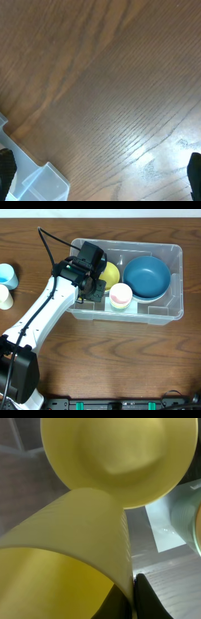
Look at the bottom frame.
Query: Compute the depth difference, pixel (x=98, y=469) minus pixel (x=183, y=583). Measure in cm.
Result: -3.4 centimeters
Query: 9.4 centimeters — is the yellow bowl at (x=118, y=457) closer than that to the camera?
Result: no
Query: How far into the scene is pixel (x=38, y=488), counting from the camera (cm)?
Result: 21.8 centimeters
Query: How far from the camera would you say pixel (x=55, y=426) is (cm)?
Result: 14.9 centimeters
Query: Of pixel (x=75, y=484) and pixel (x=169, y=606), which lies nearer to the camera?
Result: pixel (x=75, y=484)
